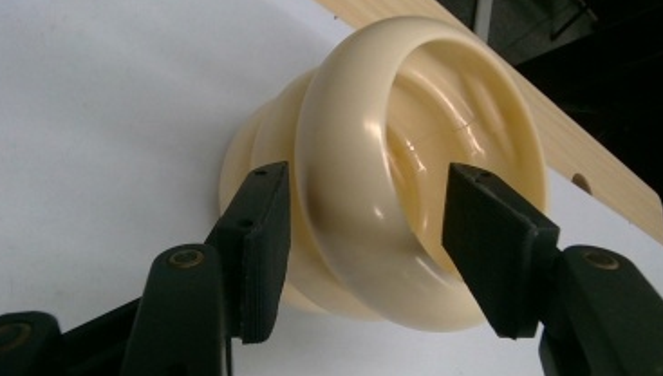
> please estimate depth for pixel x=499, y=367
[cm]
26.0 cm.
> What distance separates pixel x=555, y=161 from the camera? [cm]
39.1 cm.
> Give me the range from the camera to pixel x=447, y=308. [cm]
9.9 cm.
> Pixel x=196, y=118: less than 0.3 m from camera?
Yes.
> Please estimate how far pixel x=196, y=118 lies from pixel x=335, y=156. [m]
0.105 m.
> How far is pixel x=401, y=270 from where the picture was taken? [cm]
9.3 cm.
